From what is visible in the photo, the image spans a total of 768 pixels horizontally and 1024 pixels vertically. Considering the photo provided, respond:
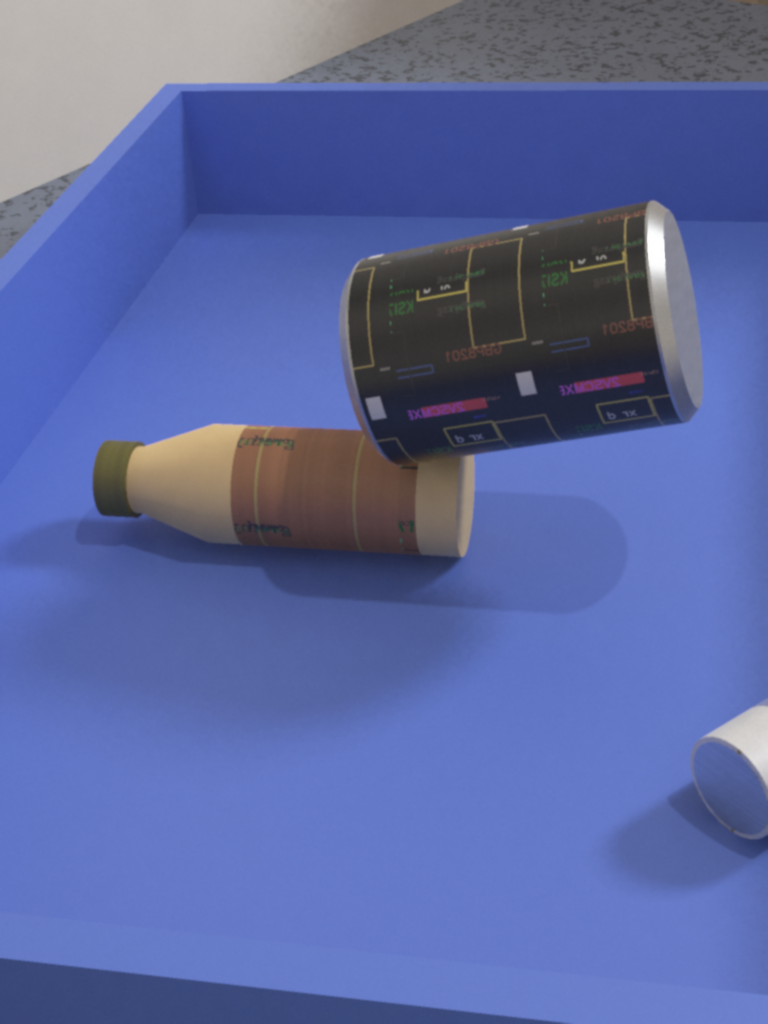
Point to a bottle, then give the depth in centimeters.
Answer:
(289, 490), 56.6 centimeters

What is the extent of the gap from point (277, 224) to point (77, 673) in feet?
1.295

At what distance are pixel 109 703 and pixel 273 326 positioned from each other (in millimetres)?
284

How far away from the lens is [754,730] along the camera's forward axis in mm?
445

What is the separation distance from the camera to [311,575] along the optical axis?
58.0 centimetres

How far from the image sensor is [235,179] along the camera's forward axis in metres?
0.869

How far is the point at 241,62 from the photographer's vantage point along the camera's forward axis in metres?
1.055

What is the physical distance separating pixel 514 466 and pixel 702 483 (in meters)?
0.076

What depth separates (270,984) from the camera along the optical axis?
13.01 inches

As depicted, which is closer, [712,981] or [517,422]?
[712,981]

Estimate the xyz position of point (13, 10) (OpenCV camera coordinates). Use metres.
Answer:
(-0.215, -0.291, 0.894)

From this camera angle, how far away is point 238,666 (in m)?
0.537

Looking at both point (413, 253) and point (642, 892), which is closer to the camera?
point (642, 892)

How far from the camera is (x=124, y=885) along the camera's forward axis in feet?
1.491

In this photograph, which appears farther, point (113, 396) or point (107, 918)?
point (113, 396)

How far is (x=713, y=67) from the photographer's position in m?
1.054

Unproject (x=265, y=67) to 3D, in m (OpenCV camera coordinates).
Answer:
(-0.083, -0.311, 1.075)

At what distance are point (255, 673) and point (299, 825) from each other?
0.077 meters
